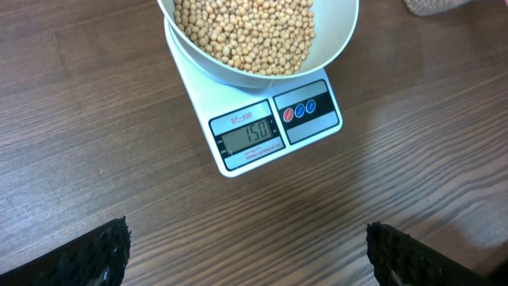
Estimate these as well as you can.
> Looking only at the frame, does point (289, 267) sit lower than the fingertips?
yes
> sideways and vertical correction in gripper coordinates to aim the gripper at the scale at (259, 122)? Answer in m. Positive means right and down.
0.006, 0.026
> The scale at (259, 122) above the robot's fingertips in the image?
yes
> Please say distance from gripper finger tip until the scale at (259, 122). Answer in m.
0.180
